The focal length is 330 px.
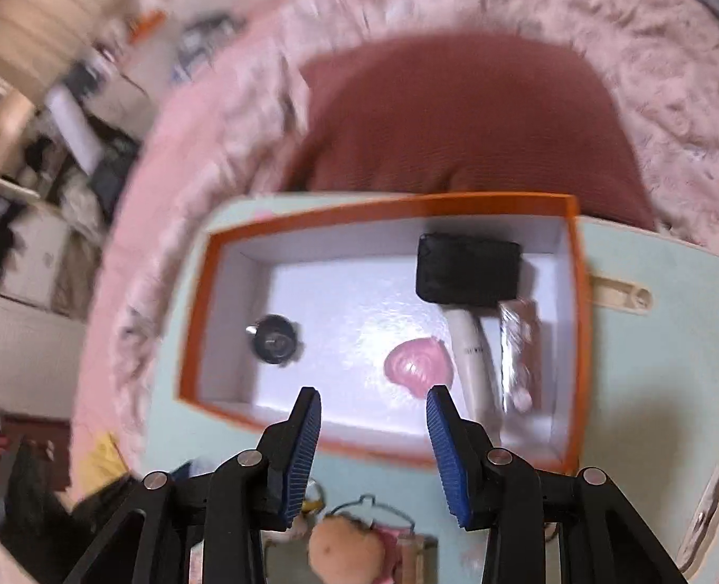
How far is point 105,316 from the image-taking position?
730 mm

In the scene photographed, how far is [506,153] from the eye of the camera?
0.610 feet

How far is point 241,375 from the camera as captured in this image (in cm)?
25.4

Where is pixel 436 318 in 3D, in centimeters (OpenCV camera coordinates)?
(5.0, 1.7, 20.9)

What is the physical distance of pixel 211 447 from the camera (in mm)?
261

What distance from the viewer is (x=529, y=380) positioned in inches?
5.45

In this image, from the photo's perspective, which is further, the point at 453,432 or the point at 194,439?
the point at 194,439

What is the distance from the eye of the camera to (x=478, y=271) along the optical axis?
17.6cm

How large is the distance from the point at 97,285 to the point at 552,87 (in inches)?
48.05

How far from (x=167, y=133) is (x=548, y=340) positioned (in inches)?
46.57

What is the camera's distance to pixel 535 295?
0.18 m

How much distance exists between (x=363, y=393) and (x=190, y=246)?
358mm

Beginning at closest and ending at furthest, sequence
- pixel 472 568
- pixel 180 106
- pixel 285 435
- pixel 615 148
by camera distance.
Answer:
1. pixel 285 435
2. pixel 472 568
3. pixel 615 148
4. pixel 180 106

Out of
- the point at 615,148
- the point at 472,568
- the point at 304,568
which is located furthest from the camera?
the point at 304,568

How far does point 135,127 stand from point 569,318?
1693mm

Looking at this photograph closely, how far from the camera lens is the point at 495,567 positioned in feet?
0.13

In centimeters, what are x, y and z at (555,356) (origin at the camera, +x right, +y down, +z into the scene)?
(11.9, 3.8, 16.9)

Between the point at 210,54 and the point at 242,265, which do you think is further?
the point at 210,54

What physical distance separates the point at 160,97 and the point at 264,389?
136.7 centimetres

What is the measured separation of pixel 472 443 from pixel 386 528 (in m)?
0.15

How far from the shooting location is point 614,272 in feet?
0.55

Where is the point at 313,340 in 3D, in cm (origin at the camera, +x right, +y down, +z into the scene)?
(-3.5, 3.7, 24.4)

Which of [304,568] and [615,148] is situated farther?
[304,568]
